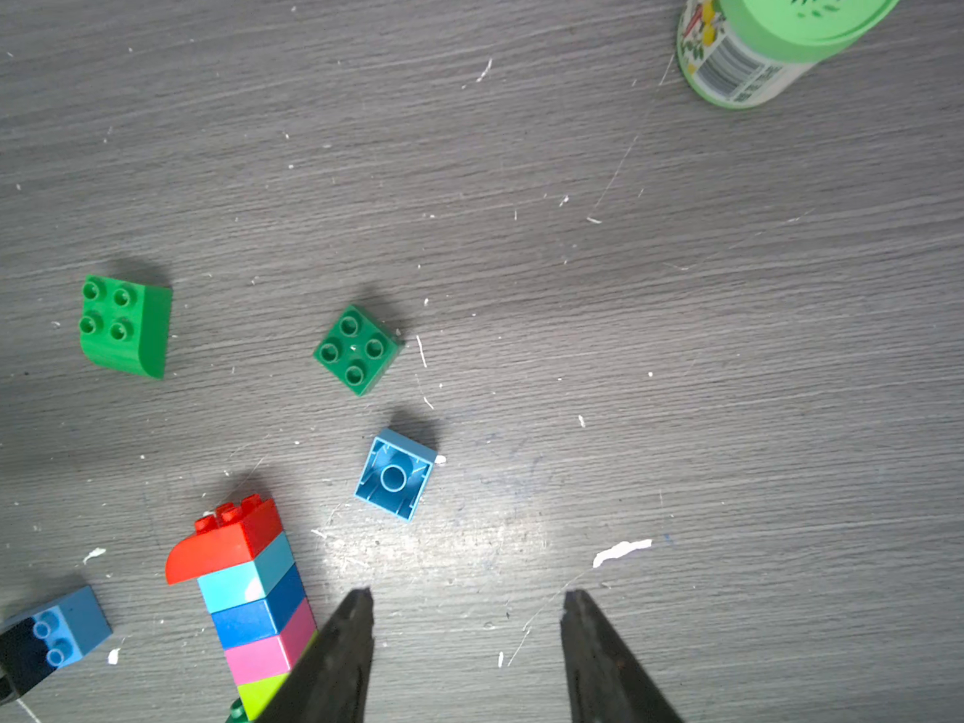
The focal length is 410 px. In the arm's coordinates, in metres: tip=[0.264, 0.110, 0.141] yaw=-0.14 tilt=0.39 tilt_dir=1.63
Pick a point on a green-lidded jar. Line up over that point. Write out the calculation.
Green-lidded jar: at (749, 44)
Going straight down, the gripper lands at: (499, 452)
Gap right in the picture ≈ 0.101 m
Gap up in the picture ≈ 0.168 m
Picture right, in the arm's axes = (cos(yaw), sin(yaw)) = (cos(-0.14), sin(-0.14)) = (0.990, -0.140)
Picture up, in the arm's axes = (-sin(yaw), cos(yaw)) = (0.140, 0.990)
Move = gap right × picture right + gap up × picture up = 0.101 × (0.990, -0.140) + 0.168 × (0.140, 0.990) = (0.124, 0.152) m
Goal = tip + move = (0.264, 0.110) + (0.124, 0.152) = (0.388, 0.262) m
Distance to move = √(0.124² + 0.152²) = 0.196 m
Already lined up (within 0.02 m)? 0.196 ≥ 0.02, so no
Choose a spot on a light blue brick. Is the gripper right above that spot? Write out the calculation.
Light blue brick: at (240, 584)
Going straight down, the gripper lands at: (499, 452)
Gap right in the picture ≈ -0.128 m
Gap up in the picture ≈ -0.056 m
Picture right, in the arm's axes = (cos(yaw), sin(yaw)) = (cos(-0.14), sin(-0.14)) = (0.990, -0.140)
Picture up, in the arm's axes = (-sin(yaw), cos(yaw)) = (0.140, 0.990)
Move = gap right × picture right + gap up × picture up = -0.128 × (0.990, -0.140) + (-0.056) × (0.140, 0.990) = (-0.135, -0.038) m
Goal = tip + move = (0.264, 0.110) + (-0.135, -0.038) = (0.129, 0.072) m
Distance to move = √((-0.135)² + (-0.038)²) = 0.140 m
Lined up (within 0.02 m)? 0.140 ≥ 0.02, so no
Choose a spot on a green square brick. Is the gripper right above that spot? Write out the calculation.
Green square brick: at (124, 309)
Going straight down, the gripper lands at: (499, 452)
Gap right in the picture ≈ -0.189 m
Gap up in the picture ≈ 0.071 m
Picture right, in the arm's axes = (cos(yaw), sin(yaw)) = (cos(-0.14), sin(-0.14)) = (0.990, -0.140)
Picture up, in the arm's axes = (-sin(yaw), cos(yaw)) = (0.140, 0.990)
Move = gap right × picture right + gap up × picture up = -0.189 × (0.990, -0.140) + 0.071 × (0.140, 0.990) = (-0.177, 0.097) m
Goal = tip + move = (0.264, 0.110) + (-0.177, 0.097) = (0.087, 0.207) m
Distance to move = √((-0.177)² + 0.097²) = 0.202 m
Lined up (within 0.02 m)? 0.202 ≥ 0.02, so no
